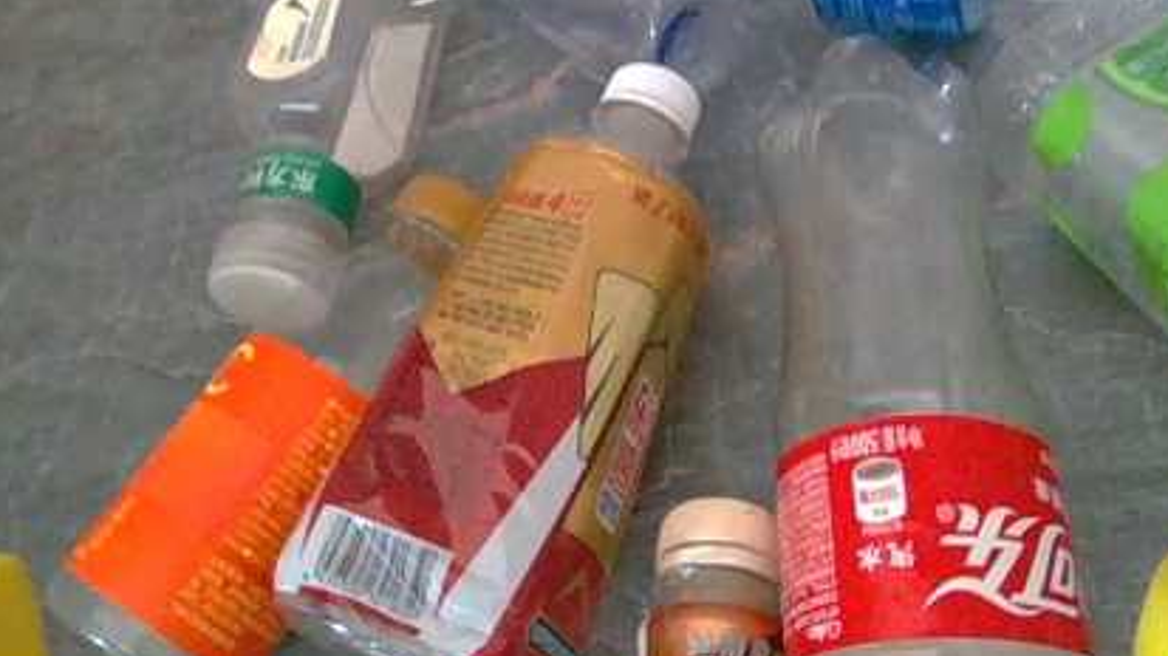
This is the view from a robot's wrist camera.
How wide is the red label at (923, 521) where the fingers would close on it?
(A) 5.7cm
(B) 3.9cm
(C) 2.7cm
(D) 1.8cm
A
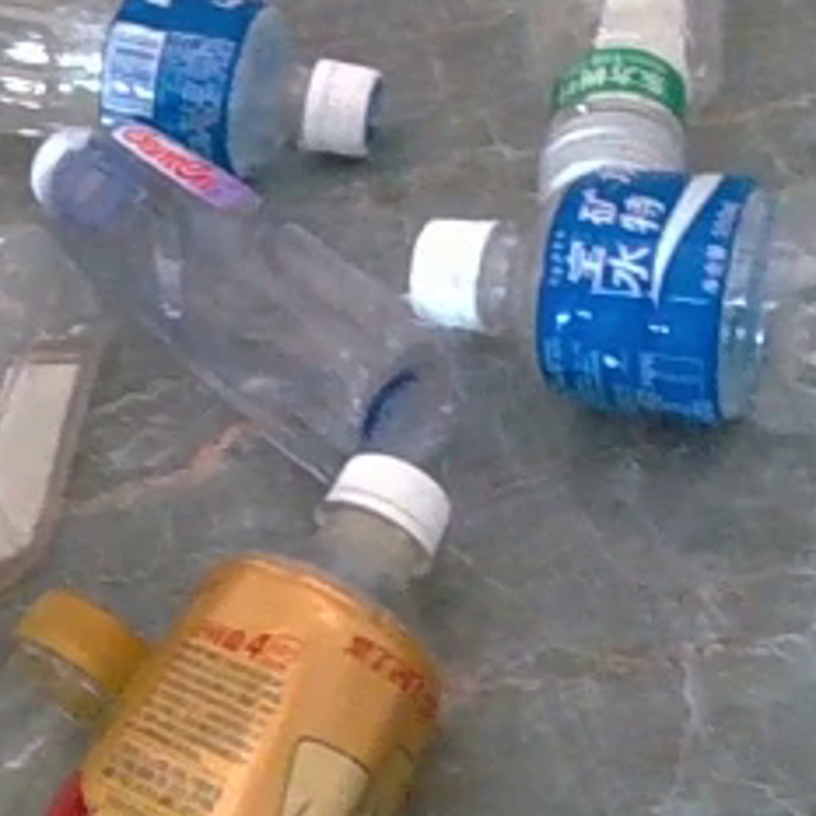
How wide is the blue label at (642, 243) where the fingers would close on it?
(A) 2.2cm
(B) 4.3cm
B
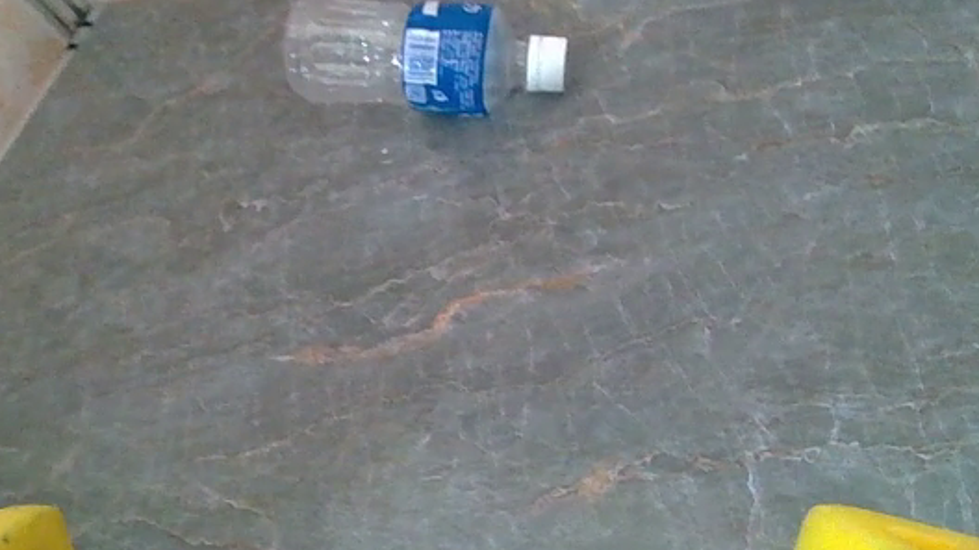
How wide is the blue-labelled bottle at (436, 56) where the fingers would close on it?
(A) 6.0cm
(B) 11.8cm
A
